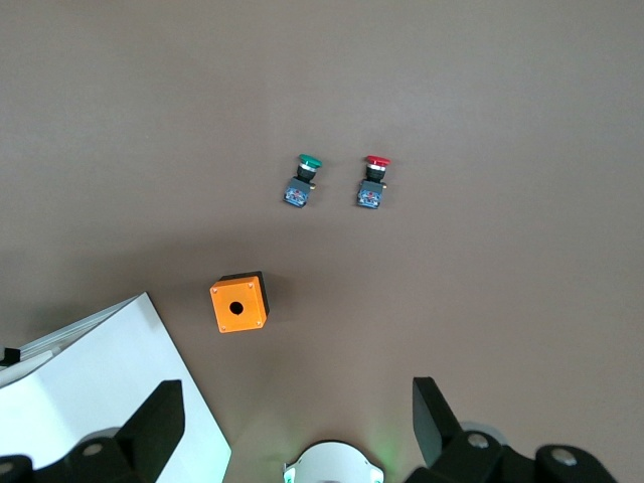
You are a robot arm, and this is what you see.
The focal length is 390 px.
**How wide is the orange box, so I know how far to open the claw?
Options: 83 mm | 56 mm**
83 mm

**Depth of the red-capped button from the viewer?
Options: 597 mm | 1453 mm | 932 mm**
597 mm

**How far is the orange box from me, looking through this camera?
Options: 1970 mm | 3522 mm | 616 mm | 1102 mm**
616 mm

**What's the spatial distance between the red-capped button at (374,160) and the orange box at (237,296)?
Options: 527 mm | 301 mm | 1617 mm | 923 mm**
301 mm

